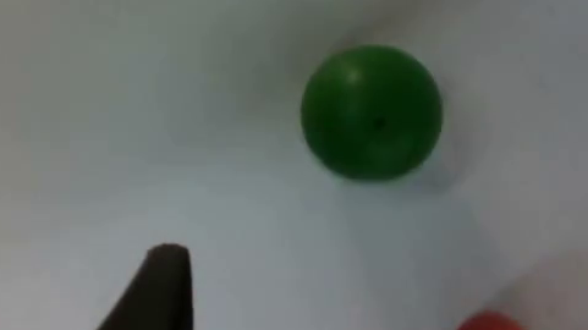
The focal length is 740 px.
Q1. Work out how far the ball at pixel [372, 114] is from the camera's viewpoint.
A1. approx. 217 mm

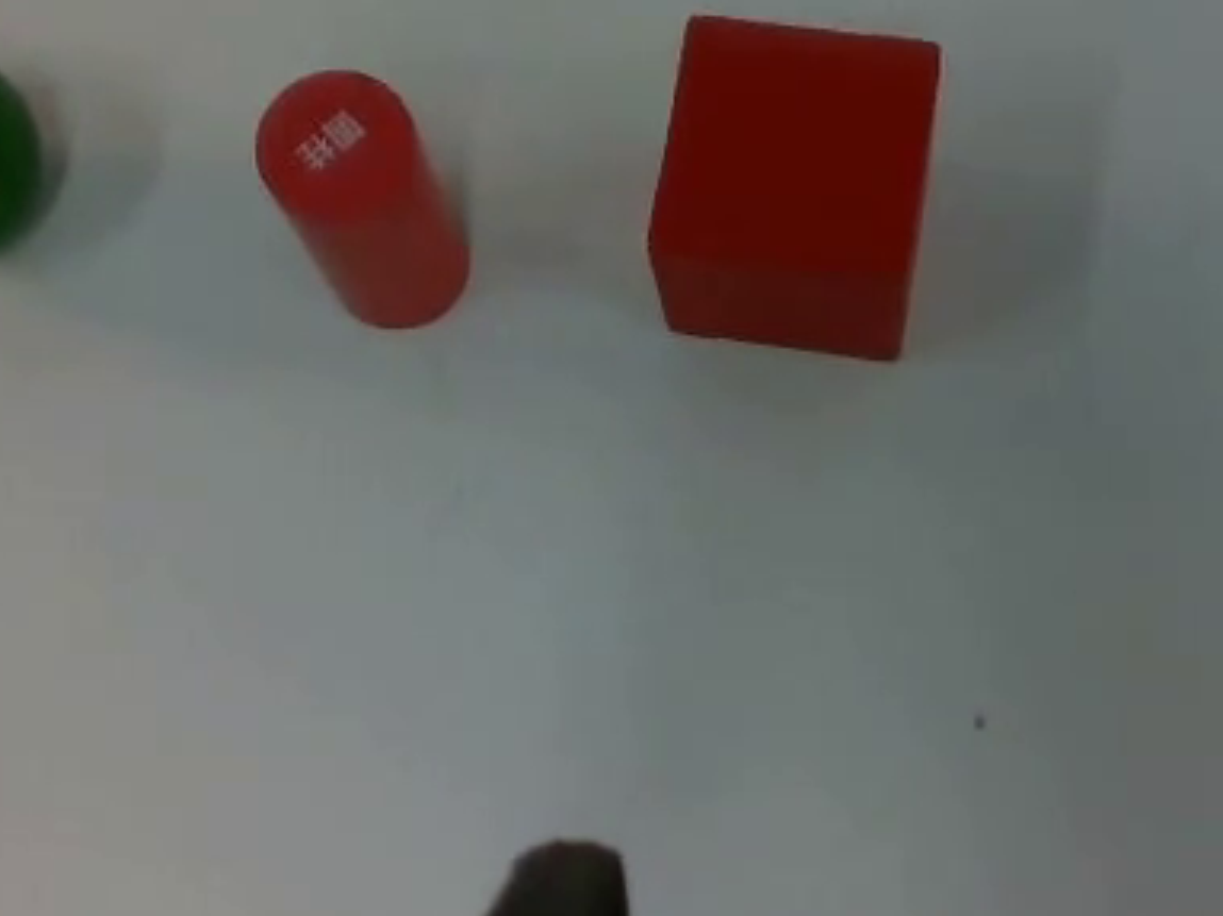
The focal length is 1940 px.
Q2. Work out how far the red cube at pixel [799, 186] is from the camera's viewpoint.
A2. approx. 350 mm

